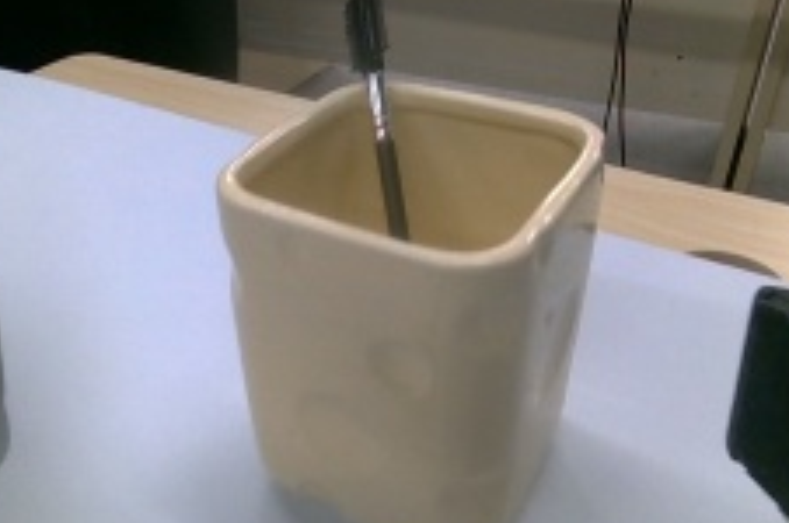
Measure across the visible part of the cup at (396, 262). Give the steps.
Physical size ≈ 12.8 cm
Opposite edges: (353, 522), (426, 88)
Size in pixels = √((426 - 353)² + (522 - 88)²) = 440 px
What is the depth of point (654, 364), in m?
0.28
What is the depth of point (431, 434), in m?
0.18
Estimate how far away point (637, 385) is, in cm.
26.7
